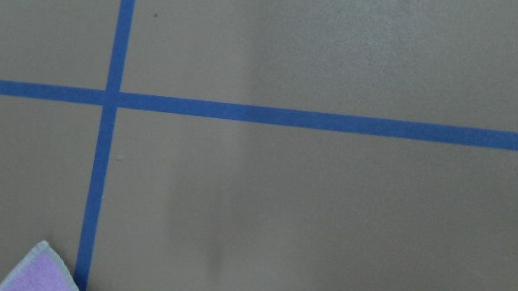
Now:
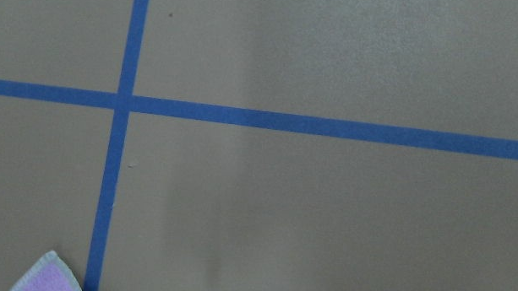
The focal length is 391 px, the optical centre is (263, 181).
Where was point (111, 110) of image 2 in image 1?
[100, 107]
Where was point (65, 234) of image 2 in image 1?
[56, 225]
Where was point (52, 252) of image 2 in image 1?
[44, 242]
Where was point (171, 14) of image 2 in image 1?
[156, 15]
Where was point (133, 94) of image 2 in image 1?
[121, 90]
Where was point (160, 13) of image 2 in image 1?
[145, 13]
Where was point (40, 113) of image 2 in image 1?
[32, 110]
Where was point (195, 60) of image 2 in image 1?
[179, 57]
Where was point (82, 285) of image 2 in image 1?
[73, 273]
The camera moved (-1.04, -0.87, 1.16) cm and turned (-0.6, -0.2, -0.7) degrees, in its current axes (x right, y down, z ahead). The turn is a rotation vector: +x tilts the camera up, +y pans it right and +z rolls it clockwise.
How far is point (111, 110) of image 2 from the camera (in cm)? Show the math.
Match in image 1: (100, 107)
Lens distortion: small
Corrected for the turn = (100, 107) rotated by (0.6, 0.2, 0.7) degrees = (102, 101)
Parallax in x = 102 - 111 = -9 px, too small to triangulate
Depth ≈ 24.2 cm
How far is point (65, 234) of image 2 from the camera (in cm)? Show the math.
Match in image 1: (56, 225)
Lens distortion: small
Corrected for the turn = (56, 225) rotated by (0.6, 0.2, 0.7) degrees = (57, 218)
Parallax in y = 218 - 234 = -16 px
Pixels from centre = 218 - 181 = 37 px
Depth = (focal length × move down - pixels from centre × move ahead) / parallax = (391 × (-0.87) - 37 × 1.16) / (-16) = (-340.17 - 42.92) / (-16) = -383.09 / (-16) = 23.9 cm
